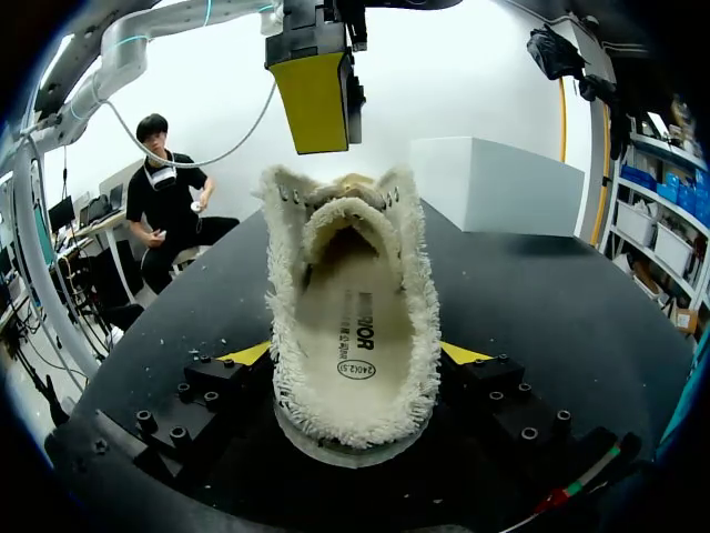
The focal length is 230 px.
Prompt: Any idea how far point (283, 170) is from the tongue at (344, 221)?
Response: 1.9 inches

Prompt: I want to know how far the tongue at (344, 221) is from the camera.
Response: 5.2 inches

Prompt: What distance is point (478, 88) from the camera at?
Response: 44.3 inches

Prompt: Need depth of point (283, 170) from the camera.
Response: 5.0 inches

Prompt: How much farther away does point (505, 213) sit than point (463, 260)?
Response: 2.6 inches

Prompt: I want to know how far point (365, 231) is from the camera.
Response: 5.5 inches

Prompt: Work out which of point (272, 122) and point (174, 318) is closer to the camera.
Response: Point (174, 318)

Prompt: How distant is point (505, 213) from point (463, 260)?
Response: 5.9 inches

